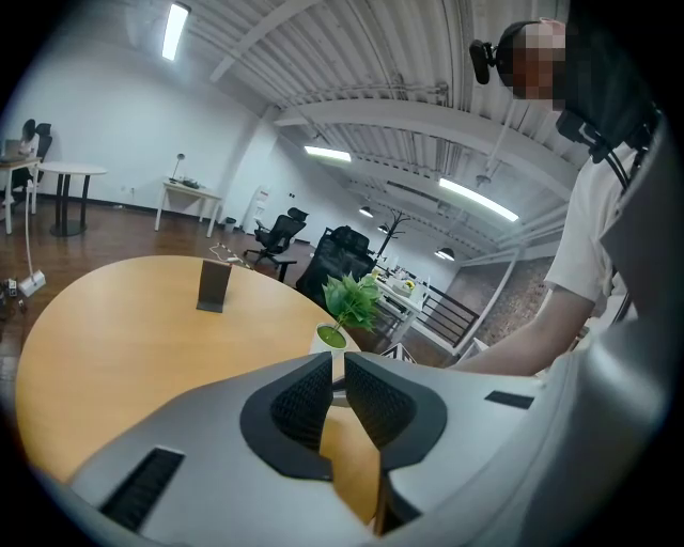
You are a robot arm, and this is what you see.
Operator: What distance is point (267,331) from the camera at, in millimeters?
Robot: About 480mm.
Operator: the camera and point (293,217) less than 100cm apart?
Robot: No.
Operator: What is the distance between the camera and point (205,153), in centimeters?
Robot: About 221.5cm.
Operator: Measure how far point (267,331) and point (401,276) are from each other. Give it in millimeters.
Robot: About 2830mm.
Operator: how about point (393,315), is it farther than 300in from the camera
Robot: No.
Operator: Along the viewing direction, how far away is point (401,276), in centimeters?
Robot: About 291.1cm.
